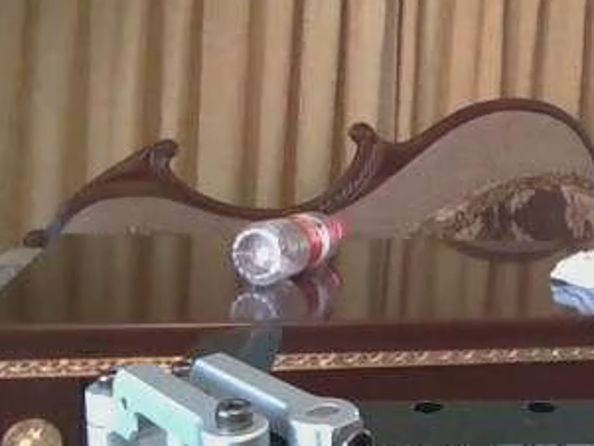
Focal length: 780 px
lens-to-point at <229, 190> distance: 2.79 m.
lens-to-point at <478, 362> distance: 0.71 m.
lens-to-point at <429, 275> distance: 0.86 m.
